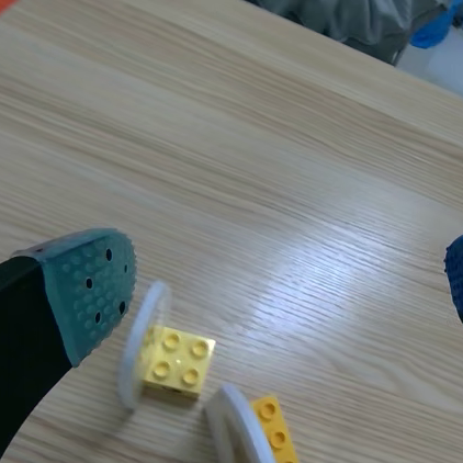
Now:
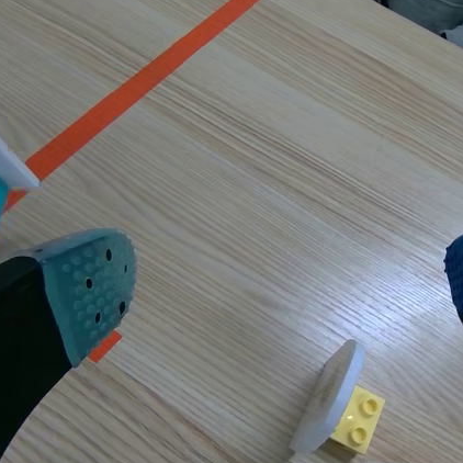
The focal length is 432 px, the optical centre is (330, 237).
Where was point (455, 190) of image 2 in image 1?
[276, 143]
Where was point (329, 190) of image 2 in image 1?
[147, 157]
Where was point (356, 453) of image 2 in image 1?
[195, 396]
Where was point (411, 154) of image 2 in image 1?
[230, 115]
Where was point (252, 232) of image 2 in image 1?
[65, 208]
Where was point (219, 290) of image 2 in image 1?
hidden
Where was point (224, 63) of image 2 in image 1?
[14, 40]
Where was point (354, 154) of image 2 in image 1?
[171, 120]
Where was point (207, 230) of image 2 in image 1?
[12, 213]
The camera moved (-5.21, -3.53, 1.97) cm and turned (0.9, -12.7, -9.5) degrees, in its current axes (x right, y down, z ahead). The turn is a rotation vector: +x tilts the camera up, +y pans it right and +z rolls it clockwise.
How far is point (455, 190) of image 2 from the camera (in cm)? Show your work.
Same point in image 1: (276, 143)
Lens distortion: small
Without the rotation = (276, 143) rotated by (-0.9, 12.7, 9.5) degrees = (387, 150)
Disparity in x = 387 − 455 = -68 px
Pixels from centre = 387 − 330 = 57 px
Depth = (focal length × move right − pixels from centre × move ahead) ÷ disparity = (432 × (-5.21) − 57 × 1.97) ÷ (-68) = (-2250.72 − 112.29) ÷ (-68) = -2363.01 ÷ (-68) = 34.8 cm
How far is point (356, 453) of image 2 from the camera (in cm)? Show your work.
Same point in image 1: (195, 396)
Lens distortion: small
Without the rotation = (195, 396) rotated by (-0.9, 12.7, 9.5) degrees = (271, 380)
Disparity in x = 271 − 356 = -85 px
Pixels from centre = 271 − 330 = -59 px
Depth = (focal length × move right − pixels from centre × move ahead) ÷ disparity = (432 × (-5.21) − (-59) × 1.97) ÷ (-85) = (-2250.72 − (-116.23)) ÷ (-85) = -2134.49 ÷ (-85) = 25.1 cm
